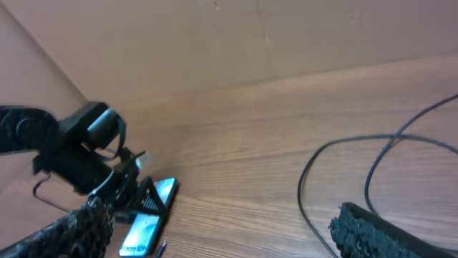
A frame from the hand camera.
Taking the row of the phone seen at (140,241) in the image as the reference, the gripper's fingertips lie above it.
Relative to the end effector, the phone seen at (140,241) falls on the left.
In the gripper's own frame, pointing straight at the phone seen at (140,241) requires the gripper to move down.
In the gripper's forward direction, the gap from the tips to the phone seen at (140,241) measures 21.1 cm.
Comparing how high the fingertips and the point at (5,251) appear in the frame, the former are higher.
